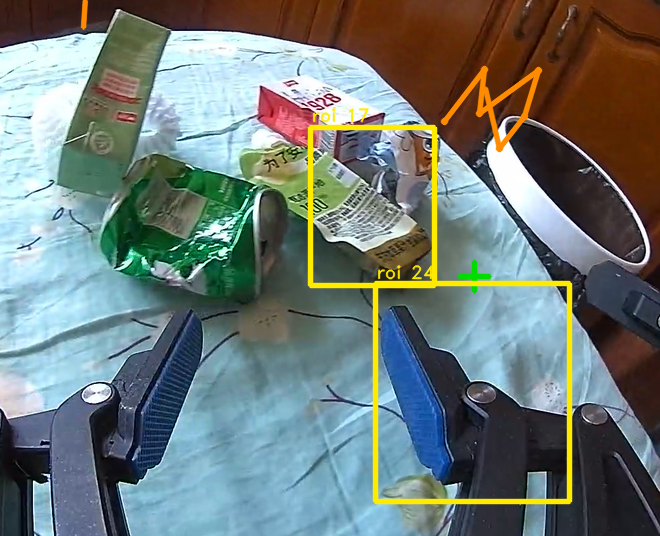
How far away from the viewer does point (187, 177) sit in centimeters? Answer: 19.4
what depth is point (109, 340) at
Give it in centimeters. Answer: 16.0
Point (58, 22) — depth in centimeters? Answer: 98.4
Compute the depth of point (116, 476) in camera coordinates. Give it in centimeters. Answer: 6.4
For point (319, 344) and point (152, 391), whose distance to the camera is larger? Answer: point (319, 344)
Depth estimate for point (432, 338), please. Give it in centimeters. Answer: 21.3
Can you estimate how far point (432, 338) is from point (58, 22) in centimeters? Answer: 152.9
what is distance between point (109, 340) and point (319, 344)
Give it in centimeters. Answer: 9.8
